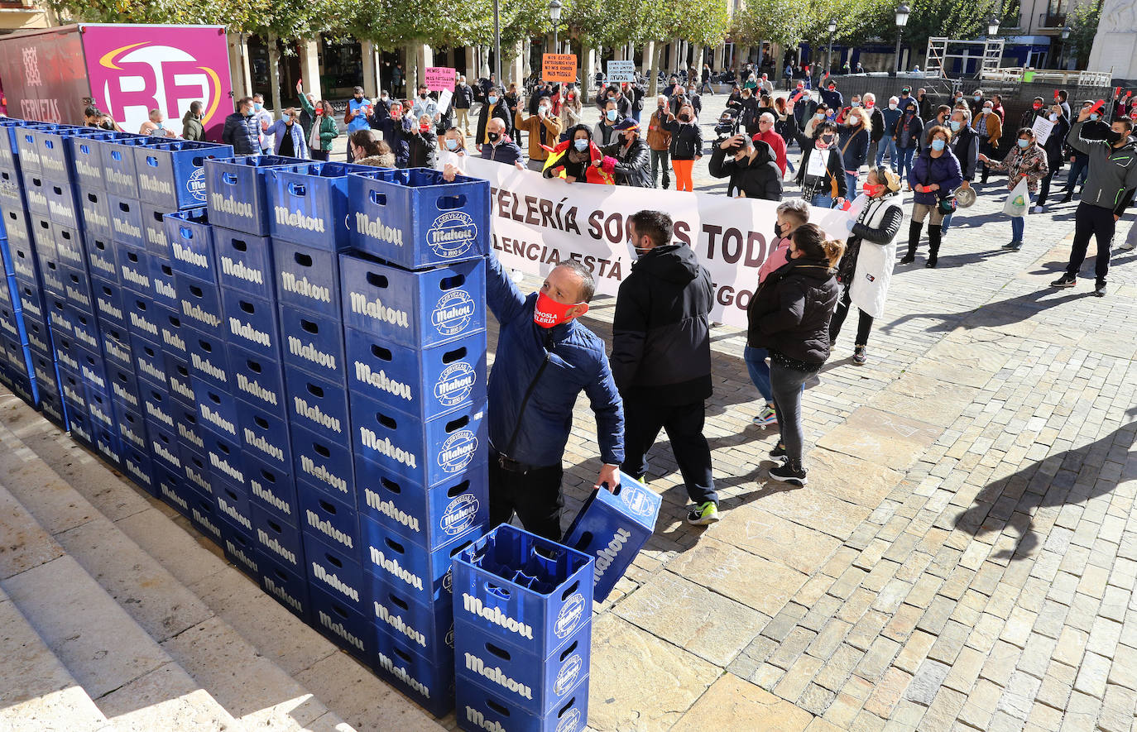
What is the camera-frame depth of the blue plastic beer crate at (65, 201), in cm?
543.4
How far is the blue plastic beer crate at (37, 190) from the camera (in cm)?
575.4
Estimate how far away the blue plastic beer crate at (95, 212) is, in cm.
514.5
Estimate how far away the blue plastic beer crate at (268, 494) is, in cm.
426.6
